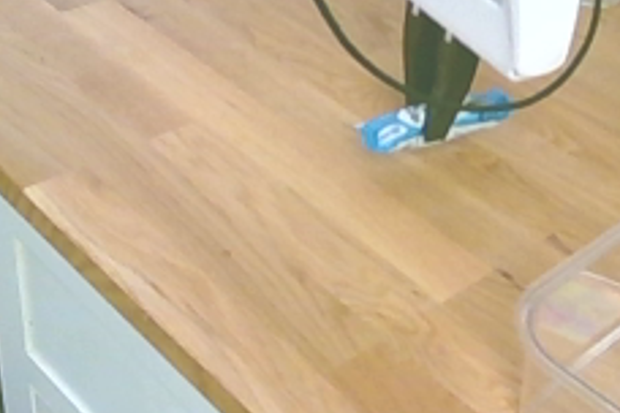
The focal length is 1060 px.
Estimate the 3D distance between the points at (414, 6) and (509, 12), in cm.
11.7
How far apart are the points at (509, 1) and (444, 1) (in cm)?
7.4
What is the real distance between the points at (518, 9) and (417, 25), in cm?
12.7
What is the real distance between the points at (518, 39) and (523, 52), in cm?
0.9
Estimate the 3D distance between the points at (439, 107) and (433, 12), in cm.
6.9
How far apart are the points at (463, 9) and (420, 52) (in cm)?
7.4
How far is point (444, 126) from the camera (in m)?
0.732
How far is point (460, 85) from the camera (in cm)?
70.8
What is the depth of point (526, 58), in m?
0.608
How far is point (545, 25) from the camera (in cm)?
60.3
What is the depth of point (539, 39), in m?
0.606
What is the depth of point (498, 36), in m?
0.622
